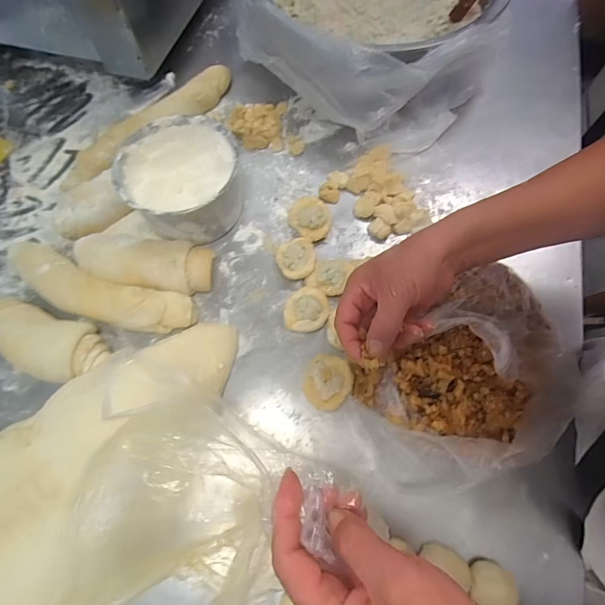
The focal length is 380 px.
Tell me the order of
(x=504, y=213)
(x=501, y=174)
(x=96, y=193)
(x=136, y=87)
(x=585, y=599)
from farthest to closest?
(x=136, y=87), (x=501, y=174), (x=96, y=193), (x=585, y=599), (x=504, y=213)

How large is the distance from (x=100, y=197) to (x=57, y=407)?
27.9 cm

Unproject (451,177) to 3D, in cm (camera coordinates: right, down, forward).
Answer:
(22.3, -18.8, 56.5)

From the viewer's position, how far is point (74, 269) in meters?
0.46

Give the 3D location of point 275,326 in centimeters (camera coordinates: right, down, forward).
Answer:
(-3.4, 3.0, 47.2)

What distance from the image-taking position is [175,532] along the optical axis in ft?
0.93

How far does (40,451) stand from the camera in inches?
14.43

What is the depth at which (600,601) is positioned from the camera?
1.264ft

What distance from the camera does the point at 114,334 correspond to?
46.5cm

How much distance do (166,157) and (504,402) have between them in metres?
0.50

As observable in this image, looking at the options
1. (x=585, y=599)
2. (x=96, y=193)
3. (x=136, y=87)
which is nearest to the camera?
(x=585, y=599)

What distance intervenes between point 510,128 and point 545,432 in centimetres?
46.5

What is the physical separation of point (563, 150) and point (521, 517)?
1.691ft

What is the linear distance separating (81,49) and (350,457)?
2.469 feet

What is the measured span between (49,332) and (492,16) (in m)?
0.70

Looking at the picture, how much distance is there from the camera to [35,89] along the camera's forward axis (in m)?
0.64

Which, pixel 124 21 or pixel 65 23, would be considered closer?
pixel 124 21

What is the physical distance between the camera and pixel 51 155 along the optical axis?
57.8cm

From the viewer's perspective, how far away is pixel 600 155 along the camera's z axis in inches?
13.50

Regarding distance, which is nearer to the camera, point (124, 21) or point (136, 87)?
point (124, 21)

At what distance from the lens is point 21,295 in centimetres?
48.5

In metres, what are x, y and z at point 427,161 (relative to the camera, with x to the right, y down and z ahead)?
(0.190, -0.216, 0.572)

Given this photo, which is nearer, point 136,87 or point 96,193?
point 96,193
